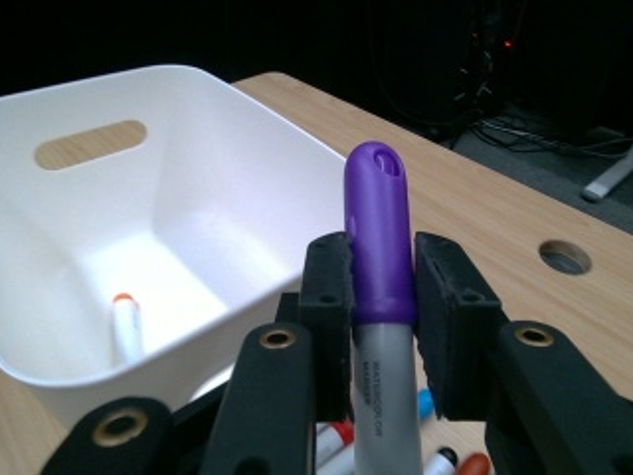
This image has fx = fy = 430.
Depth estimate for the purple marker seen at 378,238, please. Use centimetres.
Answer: 10.0 cm.
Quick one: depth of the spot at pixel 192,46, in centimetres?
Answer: 119.3 cm.
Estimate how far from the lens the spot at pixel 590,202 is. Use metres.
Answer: 1.504 m.
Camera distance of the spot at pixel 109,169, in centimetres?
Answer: 36.5 cm.
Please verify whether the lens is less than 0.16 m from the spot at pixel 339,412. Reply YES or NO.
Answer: YES.
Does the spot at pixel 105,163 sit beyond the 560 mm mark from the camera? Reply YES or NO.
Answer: NO.
